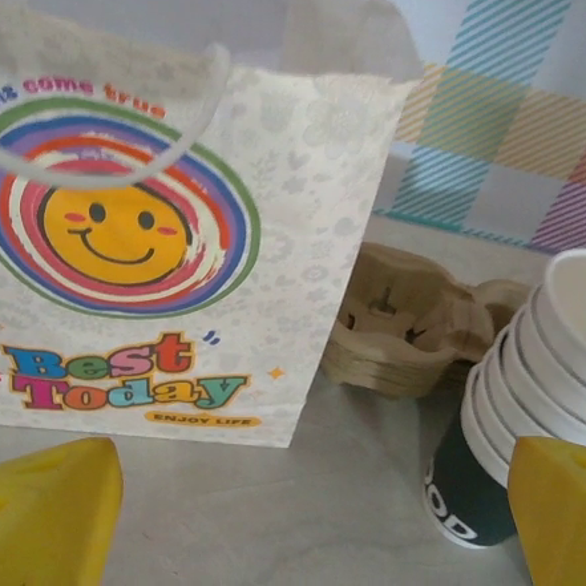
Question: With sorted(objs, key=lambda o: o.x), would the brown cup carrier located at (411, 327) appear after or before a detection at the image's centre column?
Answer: after

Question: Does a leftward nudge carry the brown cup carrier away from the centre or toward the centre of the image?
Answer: toward the centre

